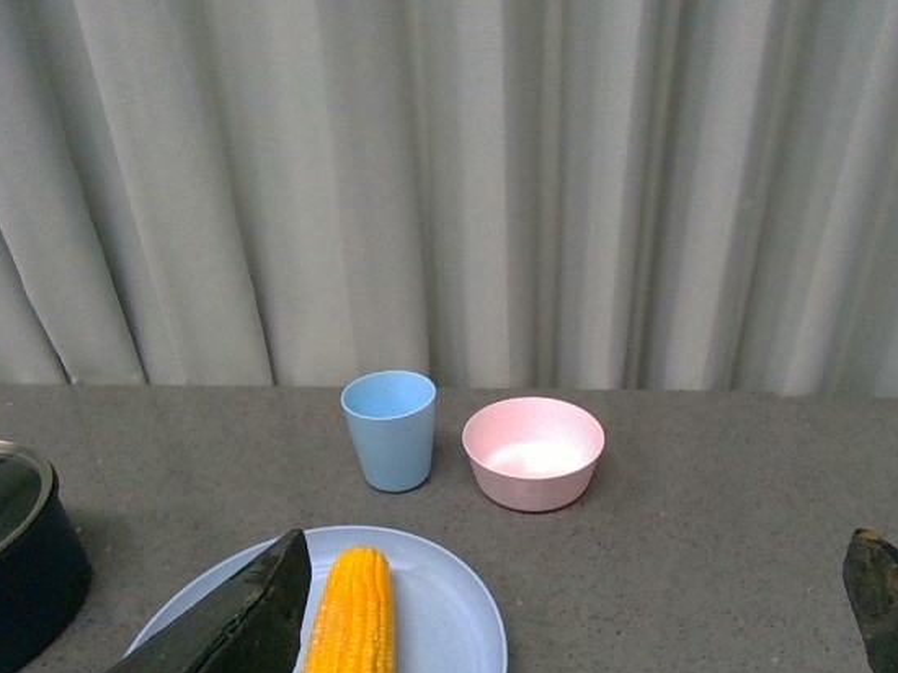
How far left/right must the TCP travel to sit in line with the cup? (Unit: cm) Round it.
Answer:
left by 10cm
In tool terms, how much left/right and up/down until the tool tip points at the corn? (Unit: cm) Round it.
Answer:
left by 10cm, down by 23cm
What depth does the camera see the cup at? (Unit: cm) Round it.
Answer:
~51cm
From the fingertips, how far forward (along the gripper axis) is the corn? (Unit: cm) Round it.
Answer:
~16cm
